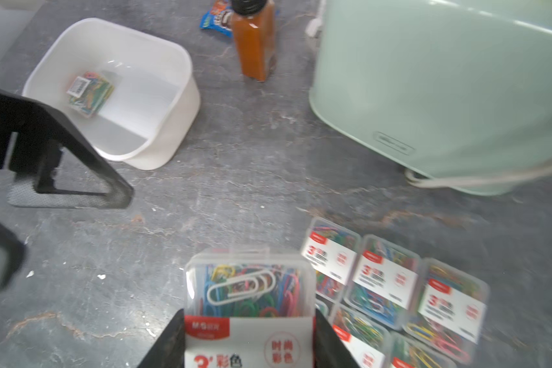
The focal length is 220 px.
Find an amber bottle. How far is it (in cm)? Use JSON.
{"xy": [252, 23], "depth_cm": 24.3}
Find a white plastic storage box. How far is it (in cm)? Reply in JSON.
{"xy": [136, 130], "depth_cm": 33.7}
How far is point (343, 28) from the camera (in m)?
0.174
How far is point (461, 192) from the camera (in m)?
0.238
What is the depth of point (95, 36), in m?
0.340
